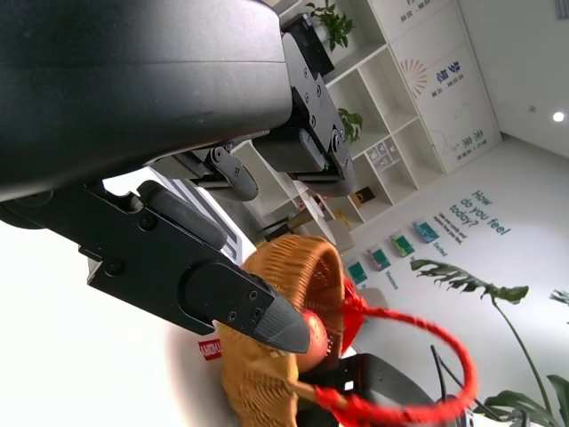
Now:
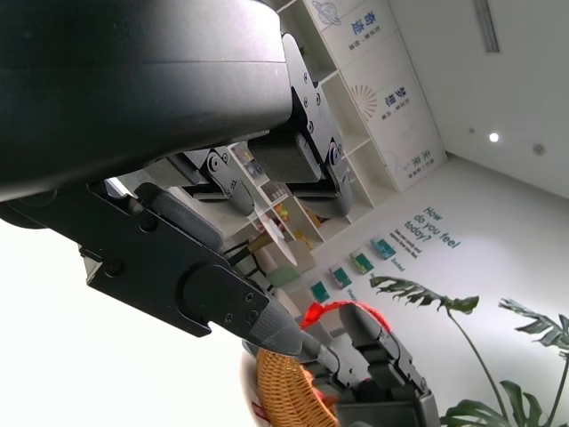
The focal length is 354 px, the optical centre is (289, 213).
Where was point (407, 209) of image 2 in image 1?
[454, 192]
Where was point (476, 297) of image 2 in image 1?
[526, 287]
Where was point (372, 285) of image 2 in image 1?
[413, 268]
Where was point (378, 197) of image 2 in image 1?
[423, 179]
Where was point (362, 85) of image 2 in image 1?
[412, 60]
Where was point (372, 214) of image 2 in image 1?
[416, 196]
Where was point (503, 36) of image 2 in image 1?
out of view
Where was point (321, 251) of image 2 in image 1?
[360, 231]
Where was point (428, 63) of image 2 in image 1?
[487, 35]
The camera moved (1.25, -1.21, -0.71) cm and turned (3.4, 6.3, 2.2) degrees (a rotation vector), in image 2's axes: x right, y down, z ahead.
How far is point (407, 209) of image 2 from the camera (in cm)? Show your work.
Match in image 1: (454, 192)
Lens distortion: small
Corrected for the turn = (454, 192) rotated by (-3.4, -6.3, -2.2) degrees = (408, 208)
Shift in x = 408 - 407 = 1 px, too small to triangulate
Estimated depth: about 391.9 cm
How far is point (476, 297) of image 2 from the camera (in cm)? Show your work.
Match in image 1: (526, 287)
Lens distortion: small
Corrected for the turn = (526, 287) rotated by (-3.4, -6.3, -2.2) degrees = (479, 296)
Shift in x = 479 - 476 = 3 px, too small to triangulate
Estimated depth: about 196.8 cm
